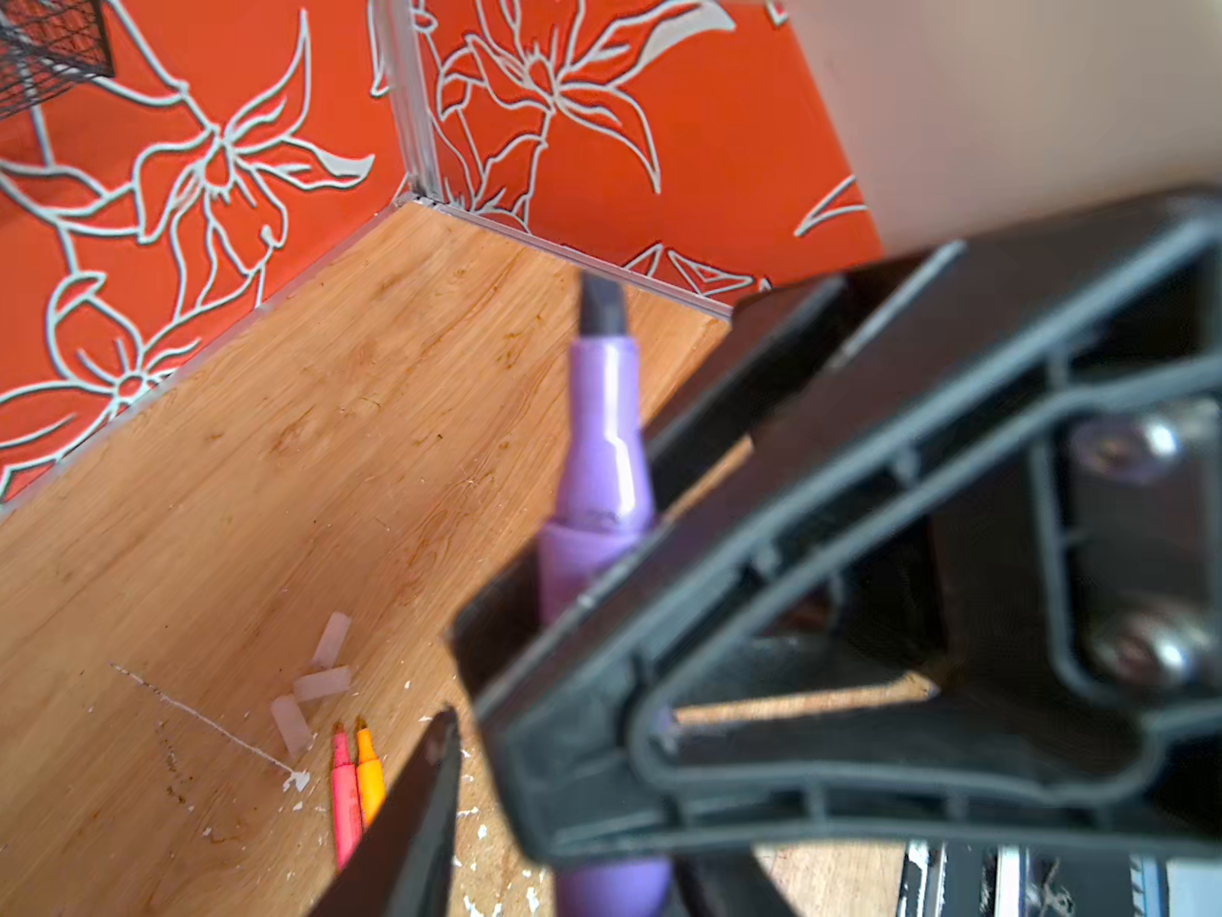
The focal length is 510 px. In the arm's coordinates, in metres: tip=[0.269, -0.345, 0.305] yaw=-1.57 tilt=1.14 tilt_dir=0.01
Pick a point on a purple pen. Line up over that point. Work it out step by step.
Purple pen: at (598, 477)
Where the gripper would land: (549, 838)
Gap right in the image ≈ 0.008 m
Gap up in the image ≈ 0.014 m
Image right, in the arm's axes = (cos(yaw), sin(yaw)) = (cos(-1.57), sin(-1.57)) = (0.001, -1.000)
Image up, in the arm's axes = (-sin(yaw), cos(yaw)) = (1.000, 0.001)
Move = gap right × image right + gap up × image up = 0.008 × (0.001, -1.000) + 0.014 × (1.000, 0.001) = (0.014, -0.008) m
New position = tip + move = (0.269, -0.345) + (0.014, -0.008) = (0.283, -0.353) m
Length of the move = √(0.014² + (-0.008)²) = 0.016 m
Lined up before moving (within 0.02 m)? 0.016 < 0.02, so yes
